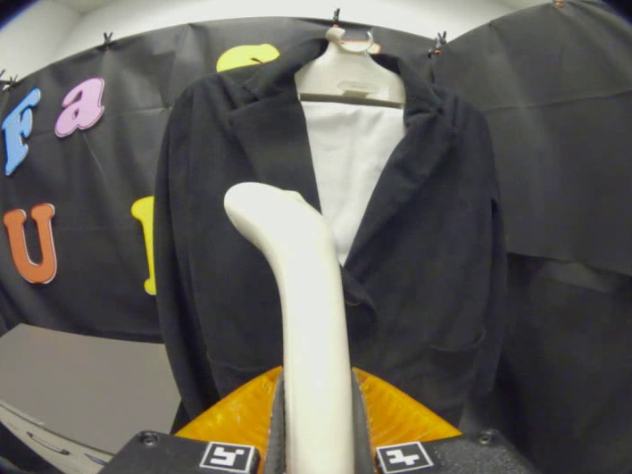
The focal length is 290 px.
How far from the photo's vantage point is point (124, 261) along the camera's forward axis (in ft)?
2.230

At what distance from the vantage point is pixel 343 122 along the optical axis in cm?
28.2

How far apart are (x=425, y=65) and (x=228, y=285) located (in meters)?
1.060

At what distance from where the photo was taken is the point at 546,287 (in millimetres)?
436

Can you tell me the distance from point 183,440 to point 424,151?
32.3 cm

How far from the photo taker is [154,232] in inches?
11.01

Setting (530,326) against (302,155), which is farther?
(530,326)

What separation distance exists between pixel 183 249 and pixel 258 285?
0.089 m

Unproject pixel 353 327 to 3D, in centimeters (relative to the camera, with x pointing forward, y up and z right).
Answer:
(28.3, -10.7, 3.9)

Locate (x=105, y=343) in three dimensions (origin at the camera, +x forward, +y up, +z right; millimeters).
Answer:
(413, -229, -420)

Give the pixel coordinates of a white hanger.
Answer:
(350,70)

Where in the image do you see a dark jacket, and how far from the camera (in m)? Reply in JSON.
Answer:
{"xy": [422, 261], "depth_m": 0.299}

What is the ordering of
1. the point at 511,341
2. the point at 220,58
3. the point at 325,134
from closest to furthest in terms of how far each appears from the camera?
the point at 325,134, the point at 511,341, the point at 220,58

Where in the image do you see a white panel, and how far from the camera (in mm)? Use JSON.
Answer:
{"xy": [352, 162], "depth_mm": 287}

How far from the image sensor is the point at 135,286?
2.282 ft

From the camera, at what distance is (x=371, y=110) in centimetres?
28.9

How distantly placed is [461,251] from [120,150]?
84.3 centimetres

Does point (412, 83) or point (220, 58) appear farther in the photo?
point (220, 58)

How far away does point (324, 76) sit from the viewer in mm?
290

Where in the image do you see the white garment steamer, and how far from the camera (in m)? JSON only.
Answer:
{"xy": [303, 333], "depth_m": 0.115}

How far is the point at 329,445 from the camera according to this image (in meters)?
0.082
